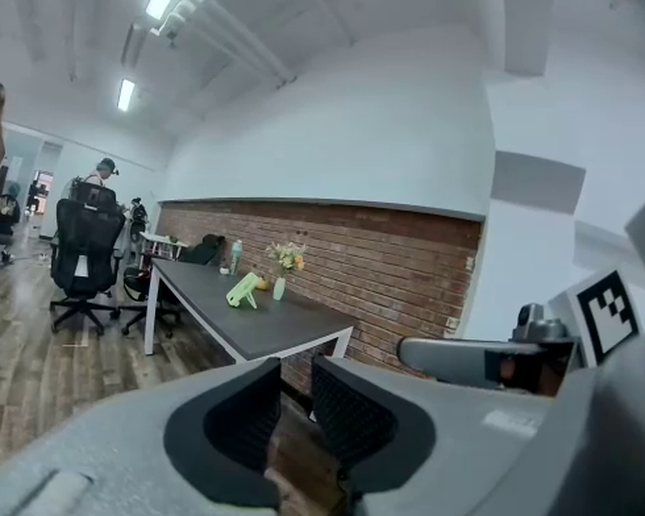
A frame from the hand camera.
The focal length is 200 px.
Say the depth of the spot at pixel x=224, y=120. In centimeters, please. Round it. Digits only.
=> 241
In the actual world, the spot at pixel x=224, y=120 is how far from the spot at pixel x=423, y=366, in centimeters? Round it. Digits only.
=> 348
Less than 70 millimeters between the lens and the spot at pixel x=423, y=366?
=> No
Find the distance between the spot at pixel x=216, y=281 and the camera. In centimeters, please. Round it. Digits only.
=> 110
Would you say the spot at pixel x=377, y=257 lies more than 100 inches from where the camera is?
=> No
